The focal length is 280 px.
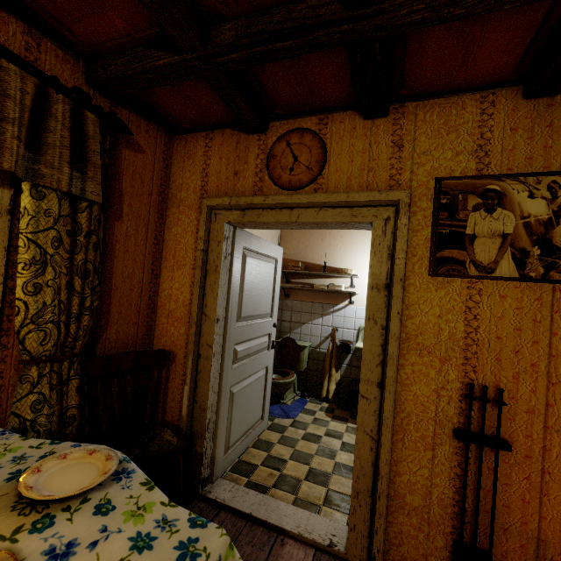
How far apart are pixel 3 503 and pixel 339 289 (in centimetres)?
381

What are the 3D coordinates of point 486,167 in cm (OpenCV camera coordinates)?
(118, -65, 161)

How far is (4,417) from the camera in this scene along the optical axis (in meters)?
1.48

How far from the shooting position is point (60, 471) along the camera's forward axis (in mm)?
1060

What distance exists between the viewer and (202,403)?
7.14 ft

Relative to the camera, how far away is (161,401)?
7.64ft

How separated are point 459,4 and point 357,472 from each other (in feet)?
7.77

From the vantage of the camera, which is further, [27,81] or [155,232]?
[155,232]

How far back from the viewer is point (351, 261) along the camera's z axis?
14.6 feet

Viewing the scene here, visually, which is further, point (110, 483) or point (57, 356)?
point (57, 356)

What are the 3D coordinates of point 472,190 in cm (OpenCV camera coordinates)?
(111, -52, 162)

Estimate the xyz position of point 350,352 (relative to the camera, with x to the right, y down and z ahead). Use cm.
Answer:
(109, 113, 439)

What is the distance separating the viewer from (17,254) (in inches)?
58.1

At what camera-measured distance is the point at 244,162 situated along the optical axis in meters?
2.18

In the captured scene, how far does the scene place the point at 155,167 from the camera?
2279 millimetres

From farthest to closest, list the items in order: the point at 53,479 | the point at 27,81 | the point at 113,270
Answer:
the point at 113,270 > the point at 27,81 > the point at 53,479

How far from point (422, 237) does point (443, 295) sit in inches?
14.5

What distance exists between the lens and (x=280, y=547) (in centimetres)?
179

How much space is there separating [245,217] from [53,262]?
1204 millimetres

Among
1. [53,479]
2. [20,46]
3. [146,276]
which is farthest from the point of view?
[146,276]

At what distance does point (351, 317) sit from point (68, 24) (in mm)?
4161

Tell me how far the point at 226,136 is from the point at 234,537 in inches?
113

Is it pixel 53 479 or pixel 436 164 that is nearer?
pixel 53 479
